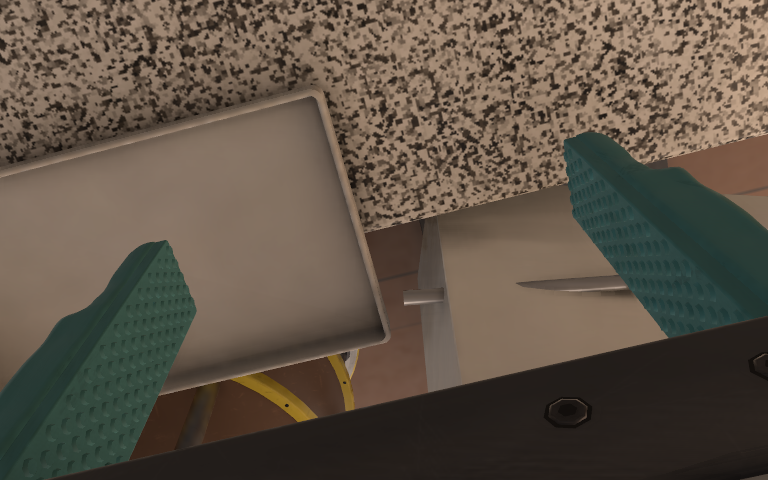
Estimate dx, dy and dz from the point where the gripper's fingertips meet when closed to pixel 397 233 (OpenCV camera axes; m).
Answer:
(0.035, -0.012, 1.358)

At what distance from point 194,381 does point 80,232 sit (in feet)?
0.653

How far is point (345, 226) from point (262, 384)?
1.060ft

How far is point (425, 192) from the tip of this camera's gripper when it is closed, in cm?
49.7

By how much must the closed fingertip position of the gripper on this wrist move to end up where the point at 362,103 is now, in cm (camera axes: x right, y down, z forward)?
(-1.7, -12.8, 45.4)

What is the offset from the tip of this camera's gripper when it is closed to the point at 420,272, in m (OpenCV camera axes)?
(0.052, 0.046, 0.693)

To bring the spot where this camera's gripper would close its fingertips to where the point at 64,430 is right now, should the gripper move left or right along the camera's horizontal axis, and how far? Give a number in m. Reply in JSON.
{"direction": "left", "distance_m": 0.053}

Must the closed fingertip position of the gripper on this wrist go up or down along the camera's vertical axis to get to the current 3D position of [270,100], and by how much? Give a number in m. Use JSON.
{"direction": "up", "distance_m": 0.125}

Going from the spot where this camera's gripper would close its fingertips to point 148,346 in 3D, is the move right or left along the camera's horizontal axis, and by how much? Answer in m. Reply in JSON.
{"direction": "left", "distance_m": 0.053}

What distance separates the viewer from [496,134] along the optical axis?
0.656 meters

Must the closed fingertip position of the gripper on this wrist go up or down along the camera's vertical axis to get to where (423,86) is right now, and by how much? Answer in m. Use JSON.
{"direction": "up", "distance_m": 0.144}

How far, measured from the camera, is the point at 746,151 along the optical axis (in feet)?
4.891

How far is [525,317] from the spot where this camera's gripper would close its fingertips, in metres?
0.462

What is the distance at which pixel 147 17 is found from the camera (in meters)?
0.603

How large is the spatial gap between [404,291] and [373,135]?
158 millimetres

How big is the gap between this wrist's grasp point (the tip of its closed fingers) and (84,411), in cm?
8.8

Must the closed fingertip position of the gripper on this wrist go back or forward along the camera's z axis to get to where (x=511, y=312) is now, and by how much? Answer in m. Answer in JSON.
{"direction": "forward", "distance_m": 0.440}

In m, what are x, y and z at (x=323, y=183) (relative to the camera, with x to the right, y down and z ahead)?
(-0.061, -0.057, 0.665)

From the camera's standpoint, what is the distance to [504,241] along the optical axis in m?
0.721

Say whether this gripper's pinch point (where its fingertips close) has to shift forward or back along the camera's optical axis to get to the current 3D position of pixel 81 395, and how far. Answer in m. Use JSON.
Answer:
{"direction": "back", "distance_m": 0.060}
